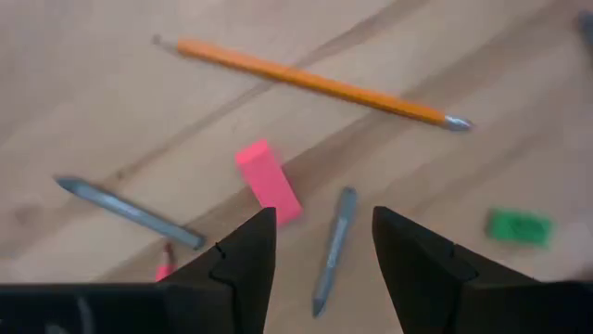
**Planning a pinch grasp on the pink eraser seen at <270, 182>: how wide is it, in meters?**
approx. 0.021 m

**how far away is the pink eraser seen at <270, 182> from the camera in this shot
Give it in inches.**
approx. 7.2 in

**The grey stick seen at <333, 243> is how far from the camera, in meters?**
approx. 0.191 m

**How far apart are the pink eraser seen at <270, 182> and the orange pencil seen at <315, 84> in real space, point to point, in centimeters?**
approx. 6.4 cm

